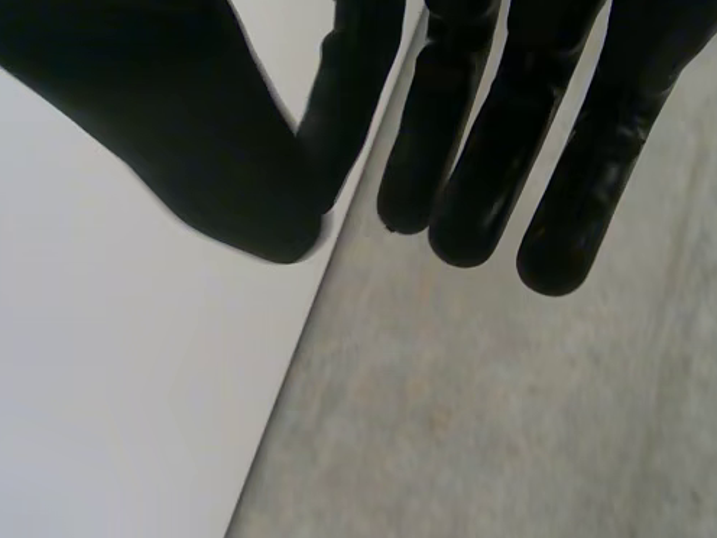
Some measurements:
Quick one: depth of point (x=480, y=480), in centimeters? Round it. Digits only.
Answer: 75
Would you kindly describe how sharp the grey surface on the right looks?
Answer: The grey surface looks soft and somewhat blurry.
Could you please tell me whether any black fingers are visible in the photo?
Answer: Yes, they are.
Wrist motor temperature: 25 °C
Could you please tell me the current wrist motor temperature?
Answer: The wrist motor temperature is 25 °C.
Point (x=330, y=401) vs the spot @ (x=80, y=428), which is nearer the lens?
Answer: spot @ (x=80, y=428)
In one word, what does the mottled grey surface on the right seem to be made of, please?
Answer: Concrete
